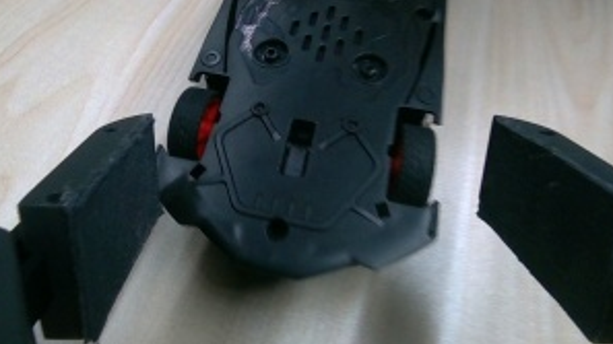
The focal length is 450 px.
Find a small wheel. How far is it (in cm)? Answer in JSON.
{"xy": [197, 108], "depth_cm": 10.1}
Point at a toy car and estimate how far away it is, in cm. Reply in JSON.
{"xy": [298, 161], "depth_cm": 9.7}
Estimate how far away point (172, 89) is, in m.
0.152
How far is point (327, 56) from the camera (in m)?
0.111
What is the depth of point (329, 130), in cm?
9.9
